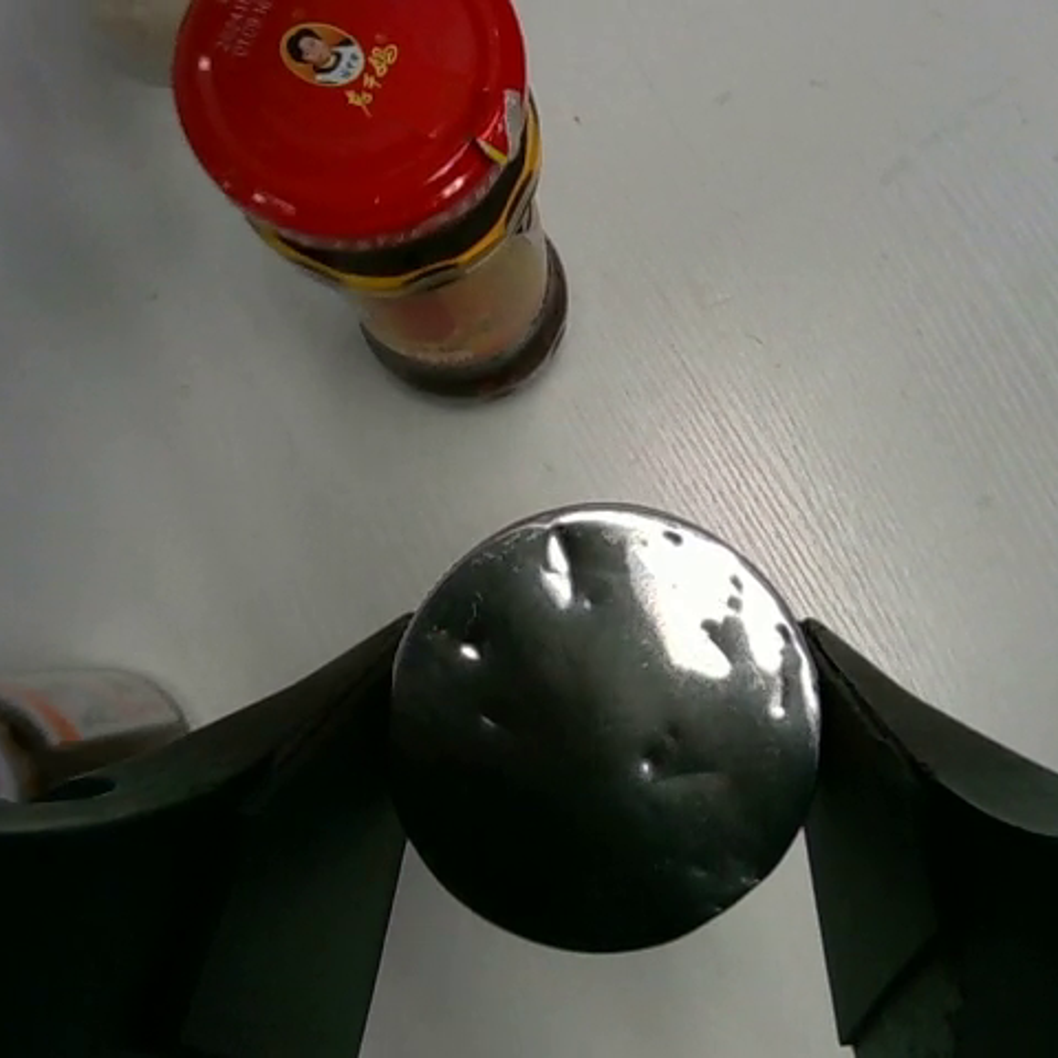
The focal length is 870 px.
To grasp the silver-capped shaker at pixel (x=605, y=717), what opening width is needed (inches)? 2.1 inches.
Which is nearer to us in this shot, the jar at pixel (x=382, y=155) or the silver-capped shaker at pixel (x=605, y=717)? The silver-capped shaker.
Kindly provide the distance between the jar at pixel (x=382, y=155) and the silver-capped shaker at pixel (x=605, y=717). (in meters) 0.112 meters.
